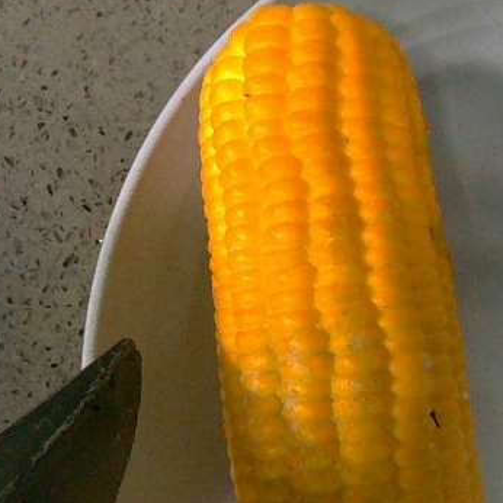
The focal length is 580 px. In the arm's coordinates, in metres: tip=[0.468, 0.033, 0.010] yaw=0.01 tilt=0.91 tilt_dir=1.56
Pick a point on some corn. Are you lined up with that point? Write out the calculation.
Corn: at (348, 413)
Where the gripper would land, going straight down: (375, 353)
Offset right in the picture ≈ -0.005 m
Offset up in the picture ≈ -0.011 m
Picture right, in the arm's axes = (cos(yaw), sin(yaw)) = (cos(0.01), sin(0.01)) = (1.000, 0.010)
Picture up, in the arm's axes = (-sin(yaw), cos(yaw)) = (-0.010, 1.000)
Move = offset right · picture right + offset up · picture up = -0.005 · (1.000, 0.010) + (-0.011) · (-0.010, 1.000) = (-0.005, -0.011) m
Goal = tip + move = (0.468, 0.033) + (-0.005, -0.011) = (0.463, 0.022) m
Length of the move = √((-0.005)² + (-0.011)²) = 0.012 m
Lined up (within 0.02 m)? 0.012 < 0.02, so yes
